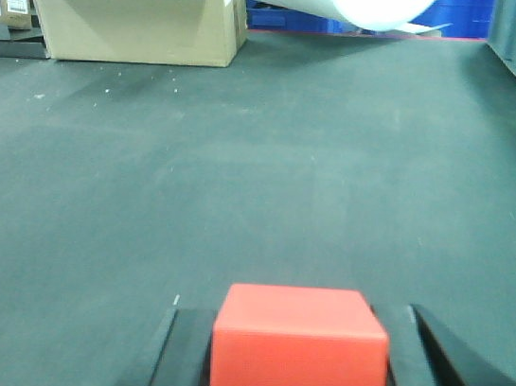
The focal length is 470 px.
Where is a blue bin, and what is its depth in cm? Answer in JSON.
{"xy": [468, 17], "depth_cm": 147.4}
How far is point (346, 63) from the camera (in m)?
1.10
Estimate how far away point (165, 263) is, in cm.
52.2
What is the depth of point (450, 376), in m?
0.08
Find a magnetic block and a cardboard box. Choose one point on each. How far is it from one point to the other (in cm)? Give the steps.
Magnetic block: at (299, 372), depth ≈ 8.5 cm
Cardboard box: at (150, 31), depth ≈ 106.9 cm
Gap in the image plane ≈ 53.8 cm
Depth gap = 106.9 - 8.5 = 98.4 cm
Distance = √(gap in the image plane² + depth gap²) = √(53.8² + 98.4²) = 112.1 cm
